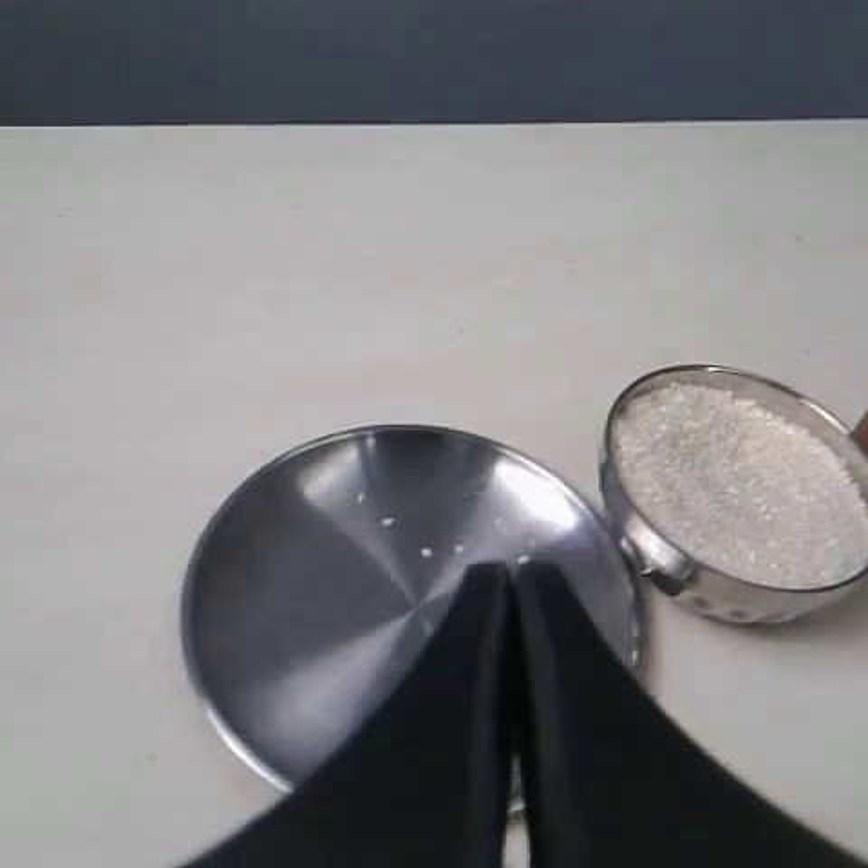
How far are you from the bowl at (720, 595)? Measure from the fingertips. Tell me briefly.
My estimate: 292 millimetres.
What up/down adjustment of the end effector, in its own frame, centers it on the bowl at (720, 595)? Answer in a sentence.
In the tool frame, the vertical correction needed to align with the bowl at (720, 595) is 148 millimetres down.
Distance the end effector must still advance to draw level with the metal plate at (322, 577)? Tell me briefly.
255 millimetres forward.
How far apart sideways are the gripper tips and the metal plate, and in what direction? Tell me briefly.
Roughly 85 millimetres to the left for the metal plate.
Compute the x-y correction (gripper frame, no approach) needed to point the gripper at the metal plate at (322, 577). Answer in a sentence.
The in-plane displacement from the gripper axis to the metal plate at (322, 577) amounts to 85 millimetres to the left and 152 millimetres down.
